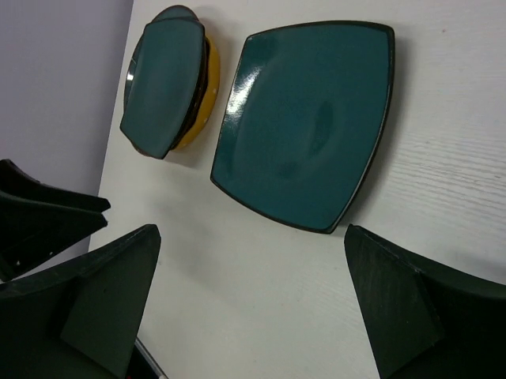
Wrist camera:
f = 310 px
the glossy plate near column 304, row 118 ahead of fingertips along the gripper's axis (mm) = 149
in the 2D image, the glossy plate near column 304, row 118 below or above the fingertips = above
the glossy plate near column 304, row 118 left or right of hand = right
